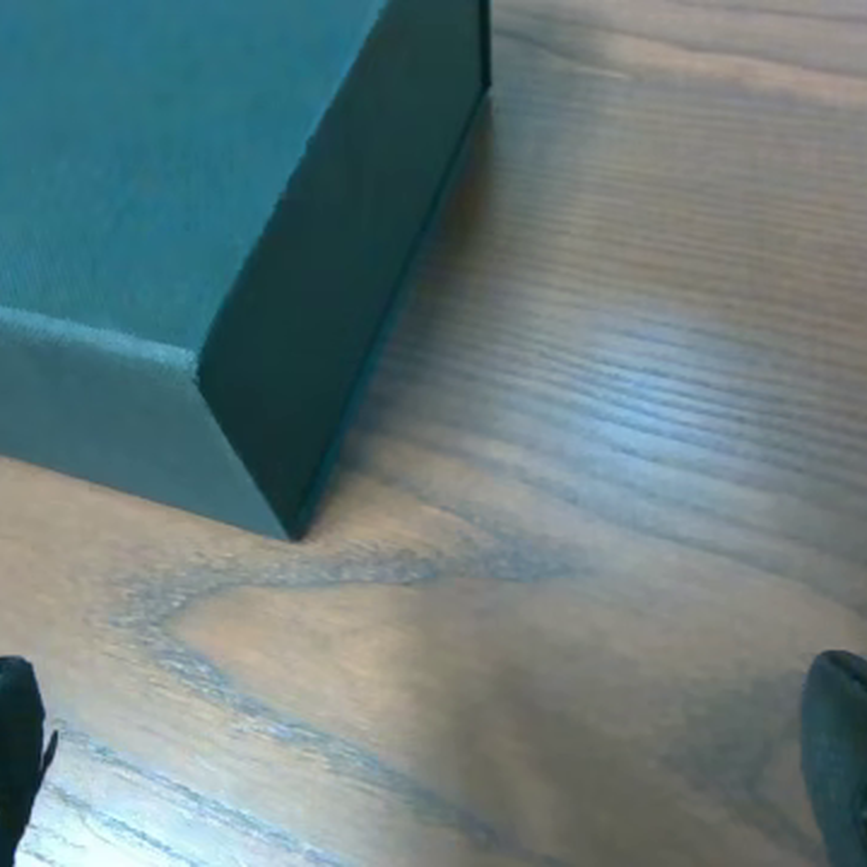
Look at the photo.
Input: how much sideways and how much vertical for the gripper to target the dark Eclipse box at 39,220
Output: 73 millimetres to the left; 45 millimetres up
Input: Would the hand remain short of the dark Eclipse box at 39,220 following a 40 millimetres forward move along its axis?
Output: Yes
